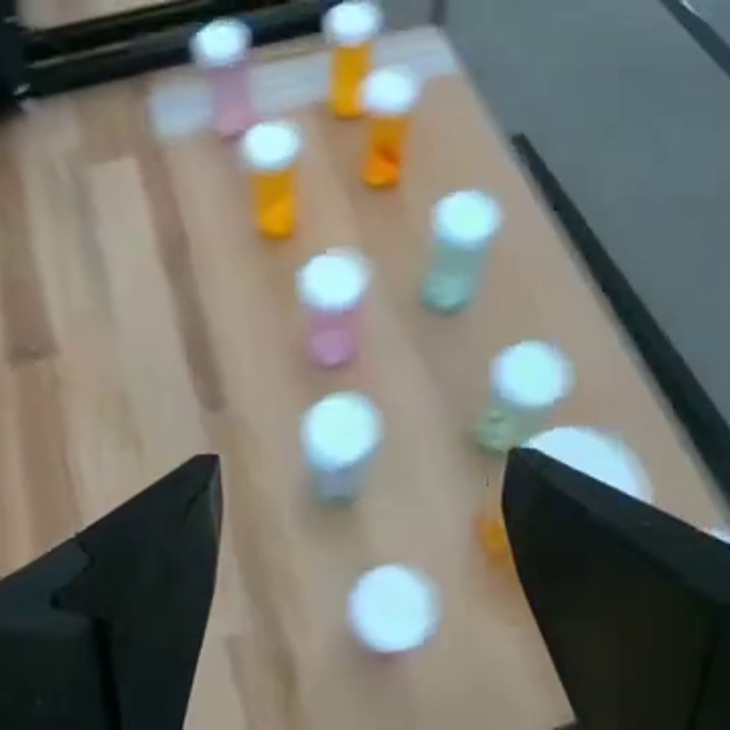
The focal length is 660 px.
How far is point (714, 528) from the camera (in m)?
0.280
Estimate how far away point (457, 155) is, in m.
0.387
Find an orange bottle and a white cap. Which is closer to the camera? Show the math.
Orange bottle: at (390, 94), depth ≈ 32.7 cm
White cap: at (396, 609), depth ≈ 21.5 cm
Compare the depths: 21.5 < 32.7
Answer: white cap
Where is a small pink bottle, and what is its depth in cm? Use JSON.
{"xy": [337, 272], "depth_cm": 27.7}
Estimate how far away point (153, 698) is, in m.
0.073
